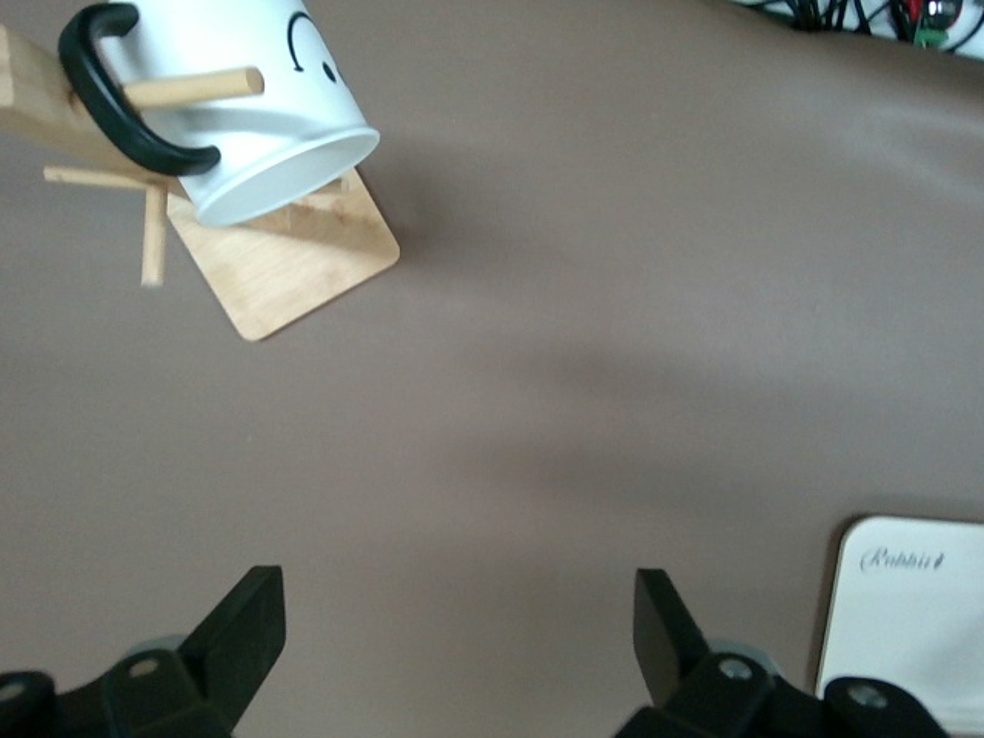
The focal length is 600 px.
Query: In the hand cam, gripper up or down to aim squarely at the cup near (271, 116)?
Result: up
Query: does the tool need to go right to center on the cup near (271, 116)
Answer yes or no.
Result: no
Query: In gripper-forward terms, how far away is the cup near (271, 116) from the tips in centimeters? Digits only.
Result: 8.2
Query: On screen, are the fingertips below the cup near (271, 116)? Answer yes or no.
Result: yes
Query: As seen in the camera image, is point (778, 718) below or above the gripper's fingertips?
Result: below
